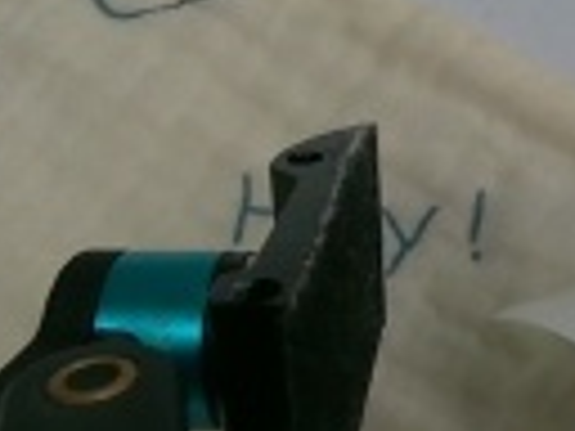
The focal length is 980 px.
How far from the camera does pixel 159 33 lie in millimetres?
140

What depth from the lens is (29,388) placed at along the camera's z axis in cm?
7.1

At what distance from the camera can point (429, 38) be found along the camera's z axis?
0.134 m

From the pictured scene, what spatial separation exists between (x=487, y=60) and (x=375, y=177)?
4.1cm

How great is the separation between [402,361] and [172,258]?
0.043 meters

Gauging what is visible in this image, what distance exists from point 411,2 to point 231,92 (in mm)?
28

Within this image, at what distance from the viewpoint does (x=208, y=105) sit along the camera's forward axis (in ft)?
0.442

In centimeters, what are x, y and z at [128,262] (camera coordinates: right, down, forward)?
(-1.2, 0.4, 8.4)

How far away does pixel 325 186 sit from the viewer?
0.086 m

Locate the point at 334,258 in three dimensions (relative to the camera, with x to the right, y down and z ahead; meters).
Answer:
(0.004, 0.003, 0.082)

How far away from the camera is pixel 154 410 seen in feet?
0.218

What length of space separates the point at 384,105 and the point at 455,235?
0.021m

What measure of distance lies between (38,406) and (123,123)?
7.2 cm

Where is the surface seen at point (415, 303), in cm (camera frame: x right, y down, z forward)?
(1.6, 1.1, 12.0)

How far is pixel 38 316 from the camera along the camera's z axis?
0.127m

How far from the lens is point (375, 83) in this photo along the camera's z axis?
133 mm

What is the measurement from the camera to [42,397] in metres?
0.069
